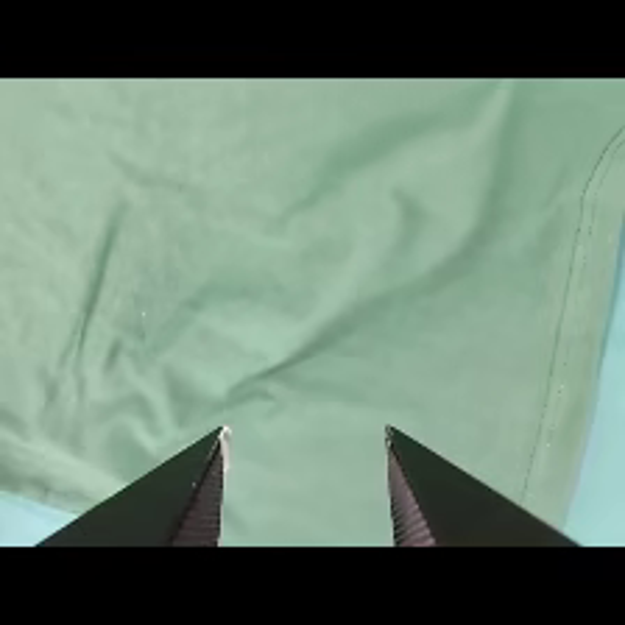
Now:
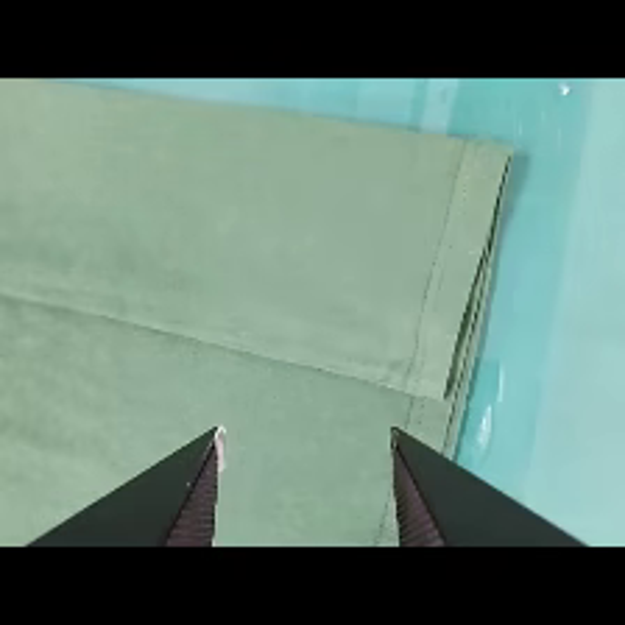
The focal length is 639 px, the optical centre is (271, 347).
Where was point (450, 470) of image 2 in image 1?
on the gripper
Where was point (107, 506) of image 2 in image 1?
on the gripper
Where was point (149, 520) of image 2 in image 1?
on the gripper
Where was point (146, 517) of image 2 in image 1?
on the gripper
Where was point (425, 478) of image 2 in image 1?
on the gripper
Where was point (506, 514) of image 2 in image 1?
on the gripper
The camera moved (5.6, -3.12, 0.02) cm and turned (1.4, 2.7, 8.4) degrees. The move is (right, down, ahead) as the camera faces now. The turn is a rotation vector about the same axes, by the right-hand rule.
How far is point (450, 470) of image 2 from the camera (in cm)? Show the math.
Match in image 1: it moves with the camera, so can't triangulate
Depth by eye ~ 14.2 cm
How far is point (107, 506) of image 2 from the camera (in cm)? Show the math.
Match in image 1: it moves with the camera, so can't triangulate
Depth by eye ~ 11.7 cm
